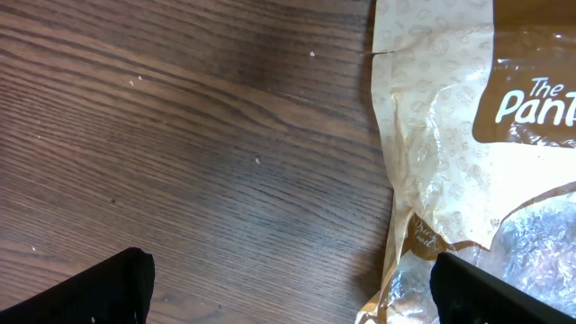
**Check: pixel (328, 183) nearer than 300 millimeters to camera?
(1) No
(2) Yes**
(2) Yes

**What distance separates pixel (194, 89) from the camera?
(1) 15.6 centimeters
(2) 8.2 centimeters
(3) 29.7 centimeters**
(1) 15.6 centimeters

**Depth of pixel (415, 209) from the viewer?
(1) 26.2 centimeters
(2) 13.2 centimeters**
(2) 13.2 centimeters

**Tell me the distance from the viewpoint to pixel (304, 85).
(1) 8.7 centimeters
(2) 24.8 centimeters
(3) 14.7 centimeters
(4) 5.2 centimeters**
(3) 14.7 centimeters

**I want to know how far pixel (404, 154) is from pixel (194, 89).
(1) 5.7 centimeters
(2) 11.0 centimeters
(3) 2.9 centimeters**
(2) 11.0 centimeters

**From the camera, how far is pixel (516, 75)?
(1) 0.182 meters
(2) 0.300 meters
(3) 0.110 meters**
(3) 0.110 meters

